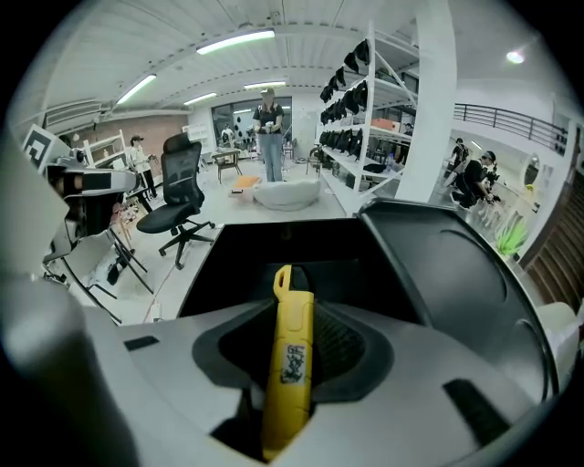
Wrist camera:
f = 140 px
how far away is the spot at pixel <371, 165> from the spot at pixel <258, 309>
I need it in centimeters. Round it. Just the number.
160

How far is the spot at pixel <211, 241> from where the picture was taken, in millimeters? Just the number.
1301

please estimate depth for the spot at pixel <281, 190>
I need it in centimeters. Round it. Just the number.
160

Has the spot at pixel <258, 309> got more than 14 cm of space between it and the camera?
no

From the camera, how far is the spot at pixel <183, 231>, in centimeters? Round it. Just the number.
118

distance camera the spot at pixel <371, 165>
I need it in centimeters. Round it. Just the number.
124

